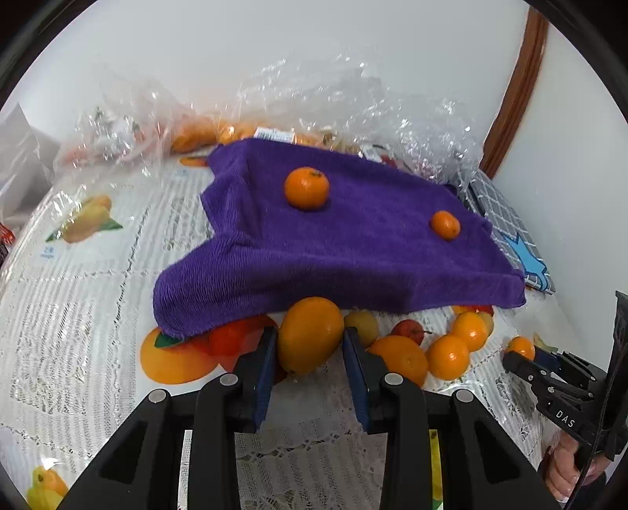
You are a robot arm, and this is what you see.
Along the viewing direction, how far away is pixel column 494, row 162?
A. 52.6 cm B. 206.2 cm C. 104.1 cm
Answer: A.
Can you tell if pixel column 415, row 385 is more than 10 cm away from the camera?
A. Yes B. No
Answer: B.
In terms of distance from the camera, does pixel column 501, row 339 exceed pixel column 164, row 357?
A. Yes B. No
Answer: A.
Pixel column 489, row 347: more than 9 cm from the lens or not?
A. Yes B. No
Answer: A.
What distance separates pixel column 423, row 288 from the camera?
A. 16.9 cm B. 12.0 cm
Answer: A.
